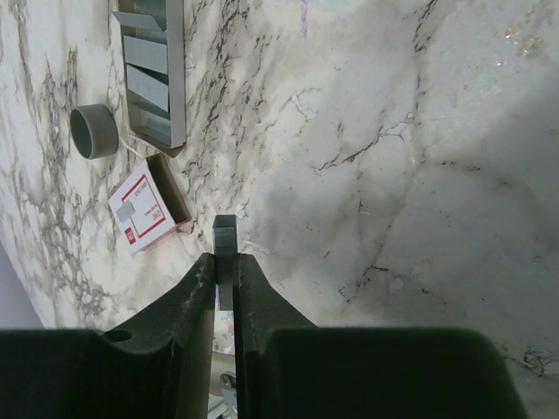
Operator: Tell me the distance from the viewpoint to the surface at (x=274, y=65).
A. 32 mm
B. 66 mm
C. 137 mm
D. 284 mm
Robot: C
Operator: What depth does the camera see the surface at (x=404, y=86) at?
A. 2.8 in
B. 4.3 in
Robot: B
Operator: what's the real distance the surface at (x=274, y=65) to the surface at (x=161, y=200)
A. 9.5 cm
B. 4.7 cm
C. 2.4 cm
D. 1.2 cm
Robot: A
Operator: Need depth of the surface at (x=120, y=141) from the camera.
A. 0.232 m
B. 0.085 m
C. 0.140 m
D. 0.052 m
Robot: A
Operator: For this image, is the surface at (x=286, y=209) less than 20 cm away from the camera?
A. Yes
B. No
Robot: A
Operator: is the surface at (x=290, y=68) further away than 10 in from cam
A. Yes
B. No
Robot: B
